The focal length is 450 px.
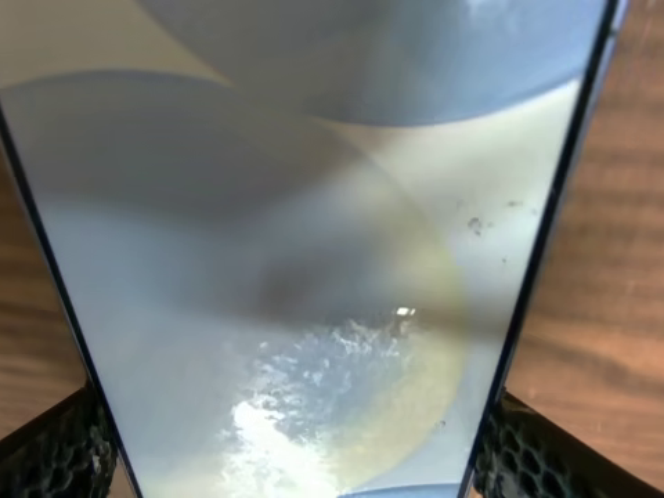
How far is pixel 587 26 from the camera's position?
5.2cm

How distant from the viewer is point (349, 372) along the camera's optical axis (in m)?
0.076

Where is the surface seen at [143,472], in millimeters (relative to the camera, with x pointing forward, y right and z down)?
(90, -39, 46)

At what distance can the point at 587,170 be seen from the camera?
2.94 inches

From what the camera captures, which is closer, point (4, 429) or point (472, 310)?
point (472, 310)

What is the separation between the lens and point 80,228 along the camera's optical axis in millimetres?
60

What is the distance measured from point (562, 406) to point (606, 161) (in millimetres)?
60

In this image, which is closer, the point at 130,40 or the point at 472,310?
the point at 130,40

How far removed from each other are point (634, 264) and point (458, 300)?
0.040 m

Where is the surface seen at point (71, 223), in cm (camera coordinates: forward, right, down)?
(5.9, -3.6, -0.4)

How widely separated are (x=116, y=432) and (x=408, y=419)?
0.058 m

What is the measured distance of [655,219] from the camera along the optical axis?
81mm

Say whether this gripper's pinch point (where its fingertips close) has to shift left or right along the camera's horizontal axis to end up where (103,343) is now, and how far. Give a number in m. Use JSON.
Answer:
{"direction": "left", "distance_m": 0.030}

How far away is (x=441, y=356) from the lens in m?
0.075

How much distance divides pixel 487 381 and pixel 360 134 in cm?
5.1

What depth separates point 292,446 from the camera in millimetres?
85

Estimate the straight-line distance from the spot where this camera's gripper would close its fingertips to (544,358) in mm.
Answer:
53

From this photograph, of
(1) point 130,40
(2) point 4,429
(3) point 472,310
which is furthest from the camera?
(2) point 4,429

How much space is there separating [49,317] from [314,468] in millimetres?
60

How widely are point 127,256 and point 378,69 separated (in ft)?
0.138

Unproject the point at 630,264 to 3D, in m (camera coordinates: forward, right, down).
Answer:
(0.086, 0.055, 0.003)

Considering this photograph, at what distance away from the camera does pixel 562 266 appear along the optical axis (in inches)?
3.33

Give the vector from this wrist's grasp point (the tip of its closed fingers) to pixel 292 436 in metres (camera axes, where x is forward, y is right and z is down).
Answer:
(-0.011, 0.000, 0.001)

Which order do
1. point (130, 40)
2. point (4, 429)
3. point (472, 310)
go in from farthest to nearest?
1. point (4, 429)
2. point (472, 310)
3. point (130, 40)

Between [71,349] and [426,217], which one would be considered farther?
[71,349]

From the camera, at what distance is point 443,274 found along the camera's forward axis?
6.7cm
